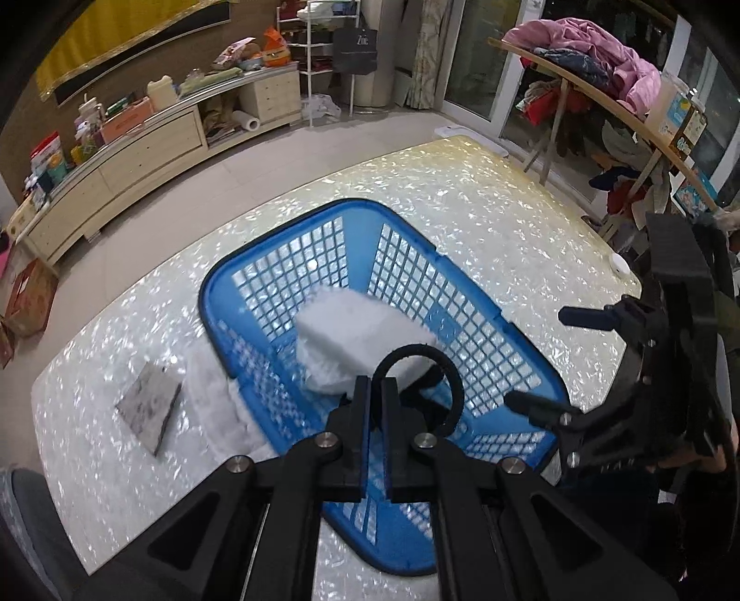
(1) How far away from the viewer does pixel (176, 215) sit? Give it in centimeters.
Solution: It's roughly 98.4 cm from the lens.
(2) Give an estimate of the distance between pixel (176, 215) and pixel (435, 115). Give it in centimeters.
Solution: Roughly 177.3 cm.
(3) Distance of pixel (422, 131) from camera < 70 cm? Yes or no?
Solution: No.
